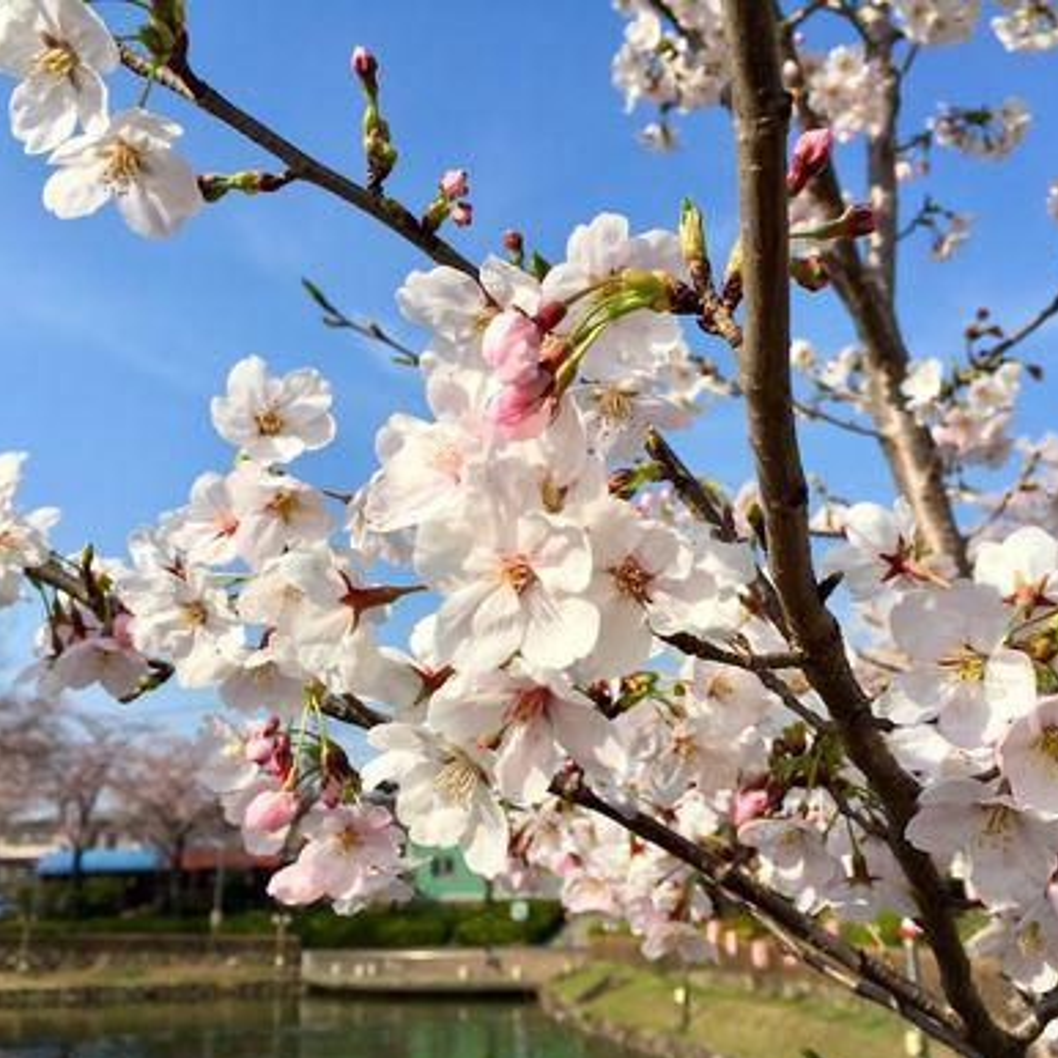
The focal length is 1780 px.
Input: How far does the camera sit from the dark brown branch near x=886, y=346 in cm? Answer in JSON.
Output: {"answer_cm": 92.3}
